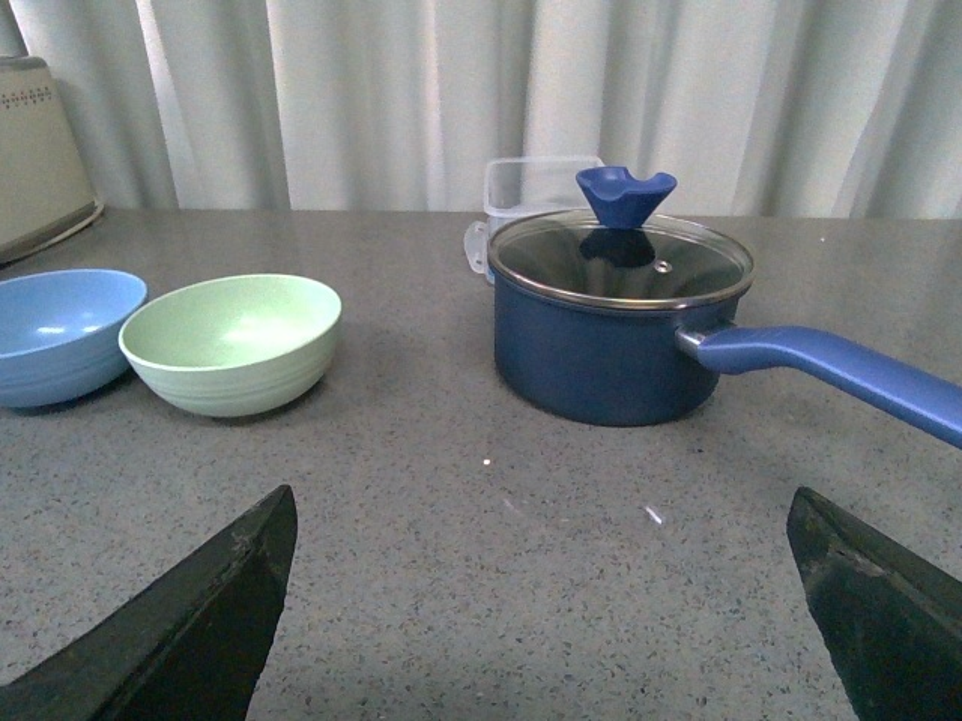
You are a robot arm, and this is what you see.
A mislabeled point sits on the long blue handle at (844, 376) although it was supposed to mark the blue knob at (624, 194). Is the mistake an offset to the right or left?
Right.
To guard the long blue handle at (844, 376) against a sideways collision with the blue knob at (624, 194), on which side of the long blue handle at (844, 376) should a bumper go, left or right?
Left.
